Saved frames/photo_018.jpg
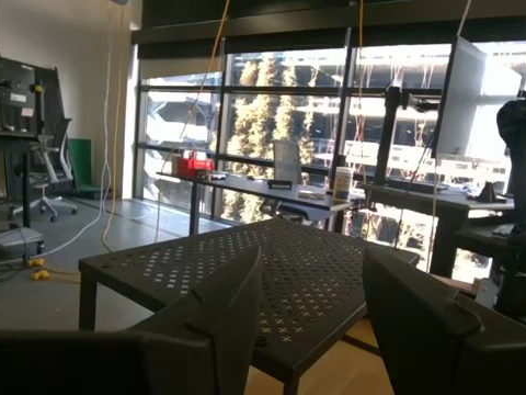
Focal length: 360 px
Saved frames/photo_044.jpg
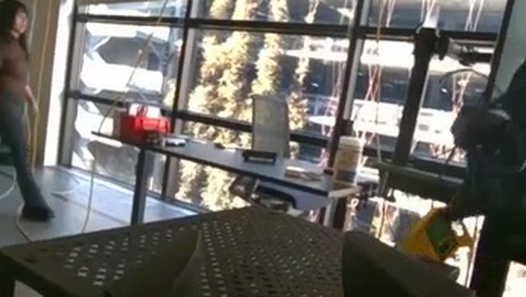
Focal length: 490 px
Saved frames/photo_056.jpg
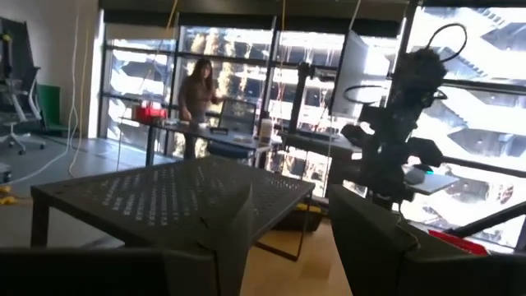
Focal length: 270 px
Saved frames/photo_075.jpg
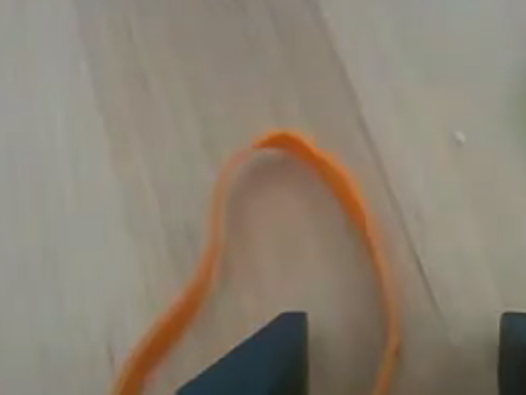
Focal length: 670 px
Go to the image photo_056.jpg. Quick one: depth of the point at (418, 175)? 1.24m.
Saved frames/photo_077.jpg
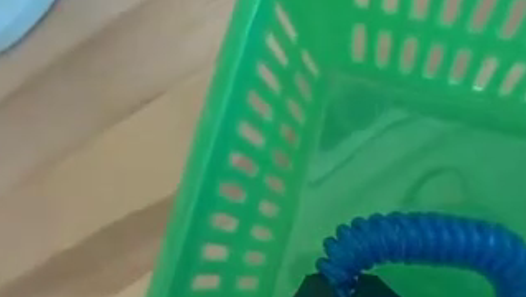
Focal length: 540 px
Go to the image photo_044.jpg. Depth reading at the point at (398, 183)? It's 1.37m away.
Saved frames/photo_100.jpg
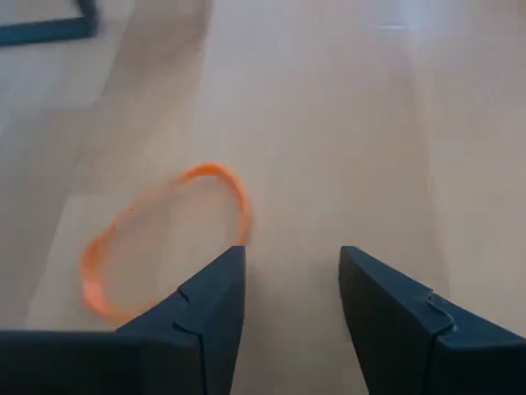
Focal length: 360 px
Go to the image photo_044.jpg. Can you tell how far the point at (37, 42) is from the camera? The camera is 4.62m from the point at (37, 42).
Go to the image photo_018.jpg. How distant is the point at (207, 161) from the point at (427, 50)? It's about 2.02m.
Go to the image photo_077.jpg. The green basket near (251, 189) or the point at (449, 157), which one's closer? The green basket near (251, 189).
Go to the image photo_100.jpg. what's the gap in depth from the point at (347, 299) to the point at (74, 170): Just about 0.05m.
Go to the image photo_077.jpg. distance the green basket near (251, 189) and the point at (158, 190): Straight line: 0.05m.
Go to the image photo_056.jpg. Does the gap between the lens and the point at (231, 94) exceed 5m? No
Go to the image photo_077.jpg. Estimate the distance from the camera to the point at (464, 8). It's about 0.12m away.
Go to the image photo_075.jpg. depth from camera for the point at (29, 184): That's 0.12m.
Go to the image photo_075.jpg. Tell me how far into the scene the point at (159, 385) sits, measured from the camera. 0.10m or so.
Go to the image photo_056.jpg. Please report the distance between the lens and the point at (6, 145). Somewhere near 3.23m.
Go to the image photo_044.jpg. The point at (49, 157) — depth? Somewhere near 4.76m.
